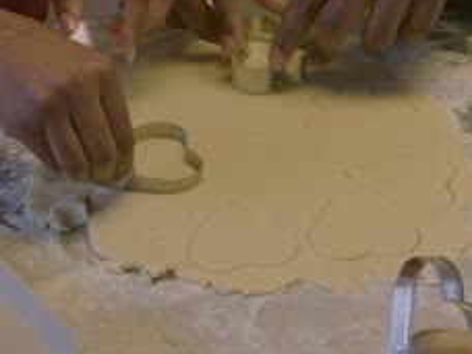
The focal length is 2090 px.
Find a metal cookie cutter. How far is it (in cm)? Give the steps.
Position in the image: (259, 59)
Opposite edges: (253, 15), (270, 90)
Size in pixels = sqrt((270 - 253)^2 + (90 - 15)^2) = 77 px
Physical size ≈ 5.7 cm
Depth = focal length * physical size / size in pixels = 2090 * 5.7 / 77 = 154.7 cm
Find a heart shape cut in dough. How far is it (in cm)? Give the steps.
Position in the image: (241, 241)
Opposite edges: (191, 239), (299, 243)
Size in pixels = sqrt((299 - 191)^2 + (243 - 239)^2) = 108 px
Physical size ≈ 7.1 cm
Depth = focal length * physical size / size in pixels = 2090 * 7.1 / 108 = 137.4 cm
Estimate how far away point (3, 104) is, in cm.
135.4
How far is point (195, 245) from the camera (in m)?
1.368
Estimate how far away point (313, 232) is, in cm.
137.9
